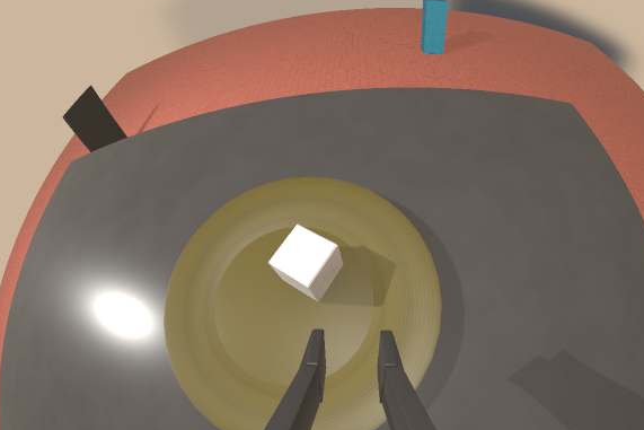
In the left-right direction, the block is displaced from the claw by 0.035 m to the left.
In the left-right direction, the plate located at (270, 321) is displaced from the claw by 0.073 m to the left.
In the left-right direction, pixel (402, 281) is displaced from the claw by 0.041 m to the right.
